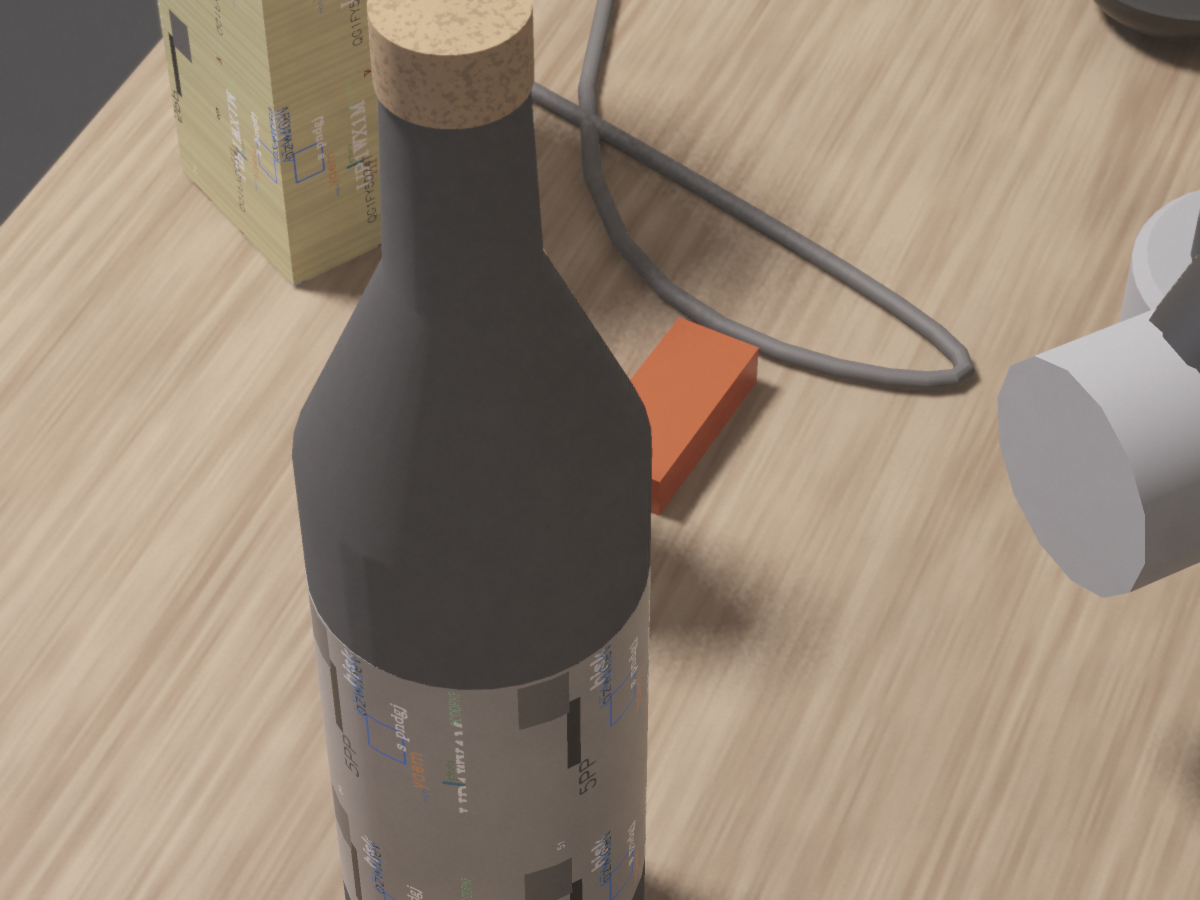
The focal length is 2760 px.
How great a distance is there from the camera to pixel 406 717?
23.33 inches

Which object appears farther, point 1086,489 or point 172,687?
point 172,687

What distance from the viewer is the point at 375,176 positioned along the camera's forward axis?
0.876 metres

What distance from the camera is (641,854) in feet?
2.210

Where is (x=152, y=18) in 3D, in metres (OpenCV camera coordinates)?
(-0.346, -0.333, 2.129)

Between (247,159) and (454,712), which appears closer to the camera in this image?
(454,712)

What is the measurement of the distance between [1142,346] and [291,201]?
11.88 inches

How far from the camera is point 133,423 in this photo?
843 millimetres

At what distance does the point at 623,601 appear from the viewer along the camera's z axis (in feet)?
1.926

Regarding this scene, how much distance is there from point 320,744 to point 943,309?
10.00 inches

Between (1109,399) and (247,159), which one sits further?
(247,159)

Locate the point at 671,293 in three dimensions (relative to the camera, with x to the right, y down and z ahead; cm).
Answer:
(2.3, -5.0, 87.4)

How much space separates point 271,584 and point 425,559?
0.252 metres

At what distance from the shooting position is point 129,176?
3.024 ft

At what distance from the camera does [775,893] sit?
725mm

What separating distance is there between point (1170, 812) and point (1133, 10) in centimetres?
32.3

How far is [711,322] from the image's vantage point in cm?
86.6

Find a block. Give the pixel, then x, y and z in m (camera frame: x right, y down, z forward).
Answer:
(690, 398), at (0.027, -0.015, 0.829)
